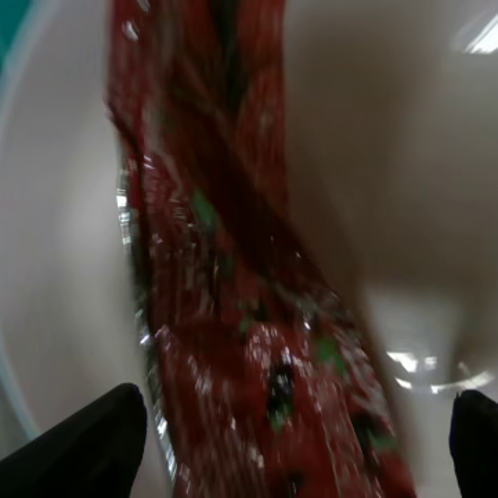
fingertips to the red wrapper at [257, 346], forward component along the gripper's pointing direction only? Answer in a sentence. Answer: Ignoring sideways offset, the red wrapper at [257, 346] is ahead of the fingertips along the approach axis by 1.2 cm.
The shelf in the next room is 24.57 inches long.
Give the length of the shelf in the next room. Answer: 24.57 inches
In the image from the wrist camera, what shift lines the gripper up on the red wrapper at [257, 346]? Answer in a sentence. Answer: The horizontal and vertical correction to target the red wrapper at [257, 346] is 0.9 cm left and 0.7 cm up.
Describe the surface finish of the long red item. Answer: Shiny and crinkled, with green and dark patches
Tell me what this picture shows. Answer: A blurry close-up shows a long, shiny red item with green and dark patches lying on a glossy pale surface, with two black gripper tips at the lower edges.
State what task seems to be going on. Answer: Possibly reaching to pick up the item
